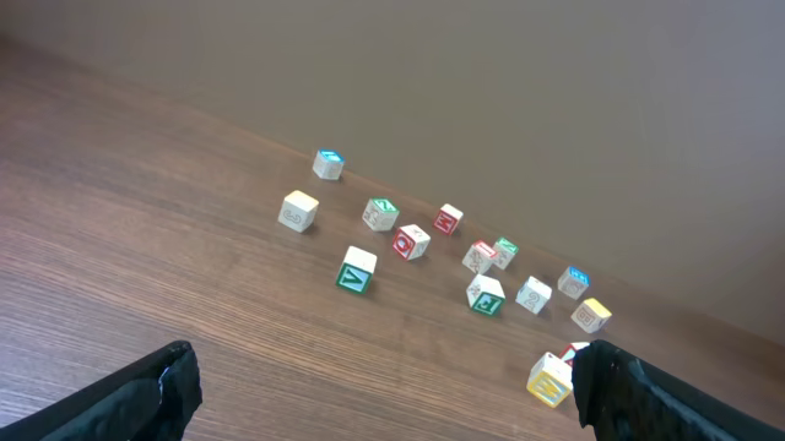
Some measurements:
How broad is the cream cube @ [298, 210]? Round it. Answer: 4 cm
